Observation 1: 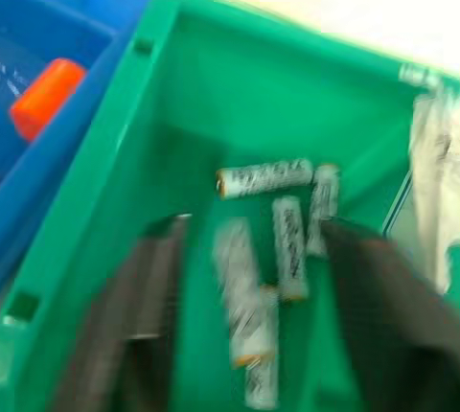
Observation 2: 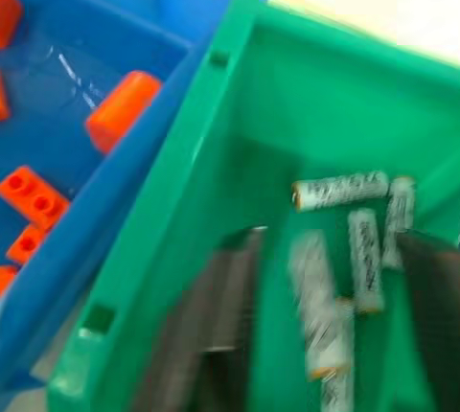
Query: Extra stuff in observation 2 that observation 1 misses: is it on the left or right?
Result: left
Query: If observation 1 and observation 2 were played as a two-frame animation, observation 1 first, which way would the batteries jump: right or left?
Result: right
